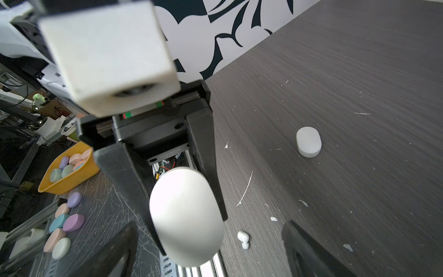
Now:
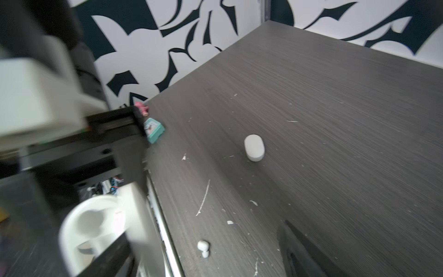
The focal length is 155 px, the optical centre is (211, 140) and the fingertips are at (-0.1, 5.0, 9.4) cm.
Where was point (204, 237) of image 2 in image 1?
[244, 229]
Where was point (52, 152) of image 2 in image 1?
[137, 125]
